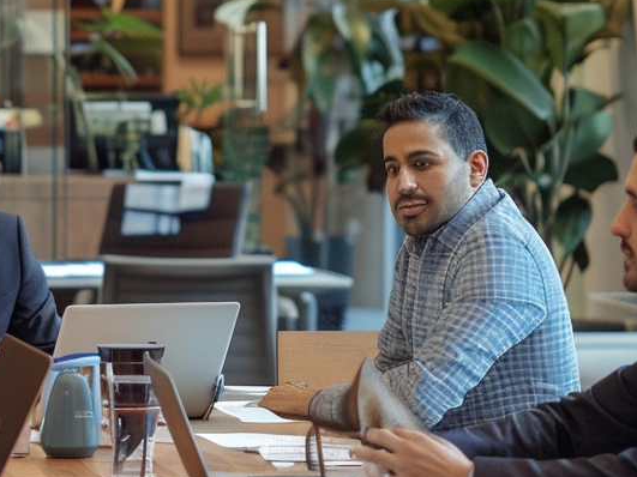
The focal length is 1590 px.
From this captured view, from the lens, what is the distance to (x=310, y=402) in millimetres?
2995

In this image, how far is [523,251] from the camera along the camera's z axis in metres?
2.93

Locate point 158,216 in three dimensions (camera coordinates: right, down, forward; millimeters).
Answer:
(-557, -77, 5551)

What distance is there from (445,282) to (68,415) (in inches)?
32.4

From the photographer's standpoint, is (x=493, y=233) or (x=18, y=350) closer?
(x=18, y=350)

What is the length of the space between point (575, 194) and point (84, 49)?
4.34m

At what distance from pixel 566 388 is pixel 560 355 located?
0.07m

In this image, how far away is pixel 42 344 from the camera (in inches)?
140

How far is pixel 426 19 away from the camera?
634 centimetres

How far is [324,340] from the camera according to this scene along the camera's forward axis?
143 inches

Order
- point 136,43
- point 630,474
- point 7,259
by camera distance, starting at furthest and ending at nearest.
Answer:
point 136,43 → point 7,259 → point 630,474

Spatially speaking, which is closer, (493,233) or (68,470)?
(68,470)

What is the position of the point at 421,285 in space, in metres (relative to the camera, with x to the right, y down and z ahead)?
(0.20, 0.09, 3.12)

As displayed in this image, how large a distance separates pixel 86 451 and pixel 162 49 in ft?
28.4

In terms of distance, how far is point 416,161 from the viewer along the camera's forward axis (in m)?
3.04

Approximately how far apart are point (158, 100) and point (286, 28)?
78 centimetres

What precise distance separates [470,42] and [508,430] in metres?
3.80

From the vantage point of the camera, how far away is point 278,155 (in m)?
7.30

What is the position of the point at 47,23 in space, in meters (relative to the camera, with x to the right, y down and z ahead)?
(-1.12, -0.89, 6.51)

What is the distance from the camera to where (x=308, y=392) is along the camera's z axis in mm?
3161

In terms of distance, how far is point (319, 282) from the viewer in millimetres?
5467

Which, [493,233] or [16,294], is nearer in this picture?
[493,233]

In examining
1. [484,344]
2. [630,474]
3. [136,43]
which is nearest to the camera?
[630,474]
